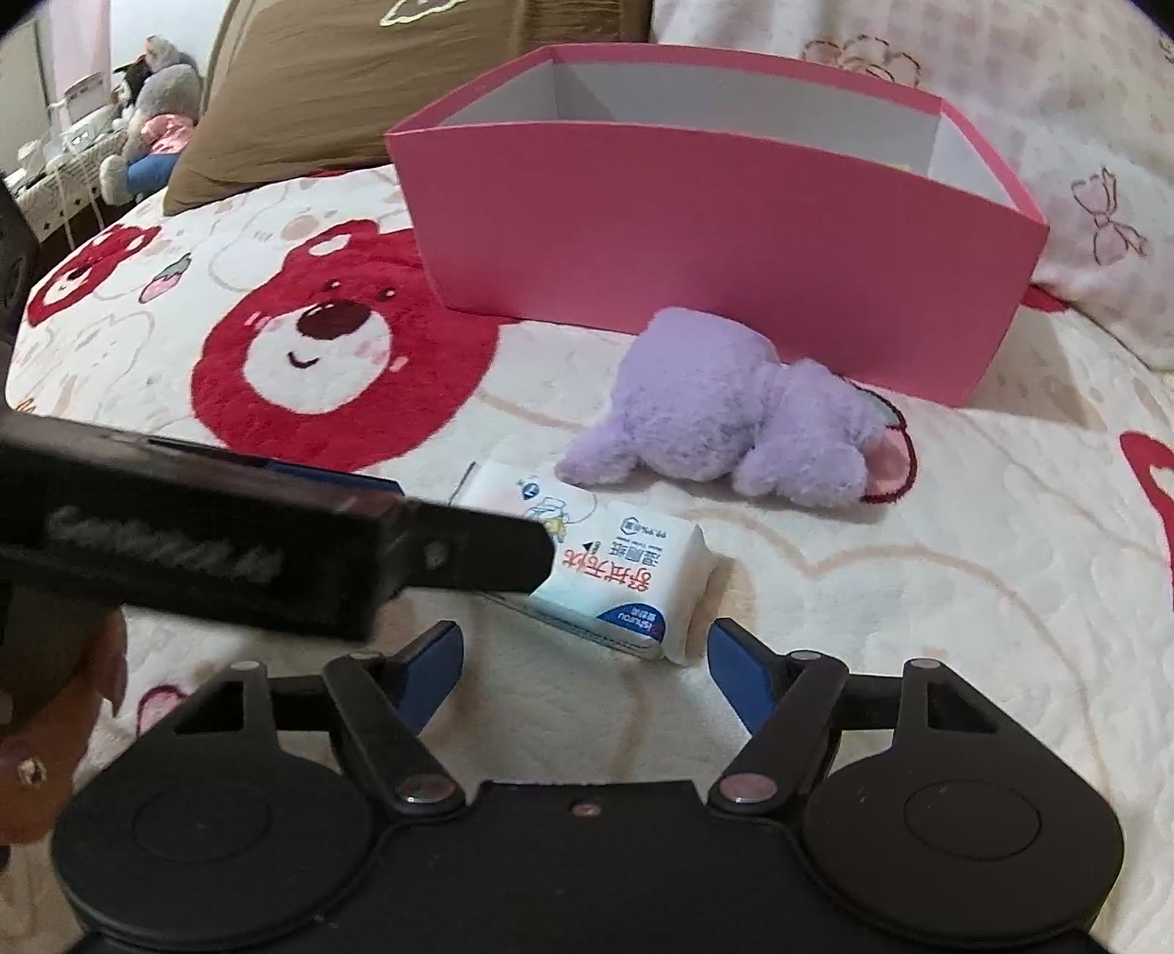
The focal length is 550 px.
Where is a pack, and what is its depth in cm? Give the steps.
Location: (632, 580)
Edges: (557, 627), (604, 501)
Size in pixels = √((604 - 557)² + (627 - 501)²) = 134 px
Actual size ≈ 4.2 cm
Depth = focal length · actual size / size in pixels = 550 · 4.2 / 134 = 17.2 cm
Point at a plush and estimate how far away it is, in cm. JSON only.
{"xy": [734, 419], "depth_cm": 18.1}
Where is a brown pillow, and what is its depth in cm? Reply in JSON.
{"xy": [367, 80], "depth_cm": 38.9}
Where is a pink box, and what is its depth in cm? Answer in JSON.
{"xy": [698, 241], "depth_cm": 20.2}
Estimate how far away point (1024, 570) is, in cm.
16.0
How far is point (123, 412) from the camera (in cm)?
25.5
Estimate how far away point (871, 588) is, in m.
0.167
